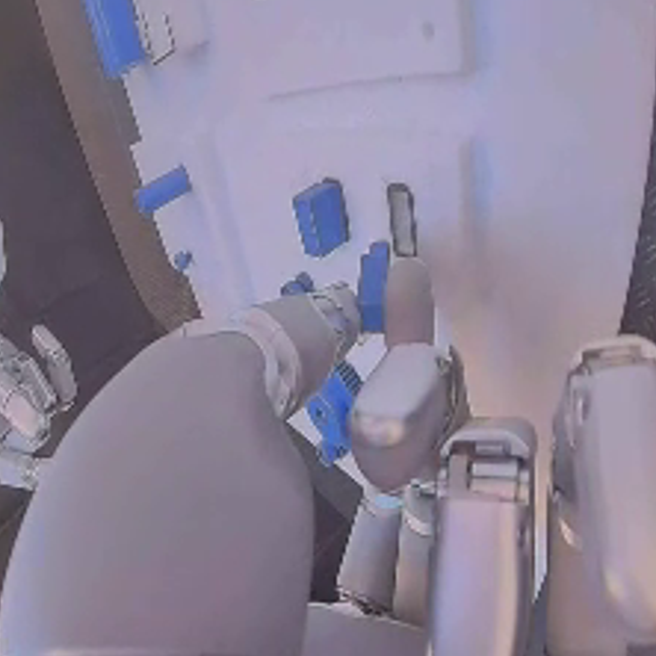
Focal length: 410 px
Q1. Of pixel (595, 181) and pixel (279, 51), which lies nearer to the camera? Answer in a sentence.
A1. Depth-wise, of pixel (595, 181) and pixel (279, 51), the nearer is pixel (595, 181).

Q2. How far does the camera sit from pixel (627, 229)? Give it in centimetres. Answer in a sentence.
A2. Seen from the camera, pixel (627, 229) lies at a depth of 8.9 cm.

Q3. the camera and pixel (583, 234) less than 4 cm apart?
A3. No

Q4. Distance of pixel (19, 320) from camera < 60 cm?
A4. No

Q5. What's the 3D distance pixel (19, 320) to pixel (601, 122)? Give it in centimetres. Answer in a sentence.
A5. Going straight from pixel (19, 320) to pixel (601, 122) covers 128.0 cm.

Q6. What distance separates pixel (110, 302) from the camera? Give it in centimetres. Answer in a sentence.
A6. The depth of pixel (110, 302) is 116.9 cm.

